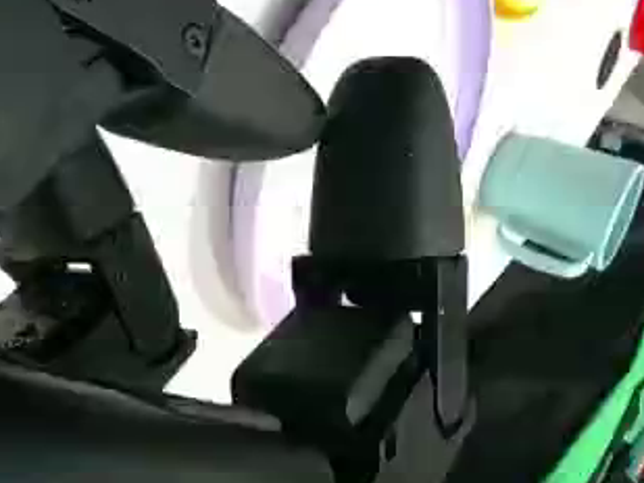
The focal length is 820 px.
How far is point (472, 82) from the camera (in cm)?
41.9
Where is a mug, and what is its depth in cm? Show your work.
Location: (567, 200)
Edge pixels: (478, 187), (627, 227)
Size in pixels = √((627 − 478)² + (227 − 187)²) = 154 px
Physical size ≈ 10.7 cm
Depth = focal length × physical size / size in pixels = 820 × 10.7 / 154 = 57.0 cm
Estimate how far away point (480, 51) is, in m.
0.408
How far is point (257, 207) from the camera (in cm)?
29.2
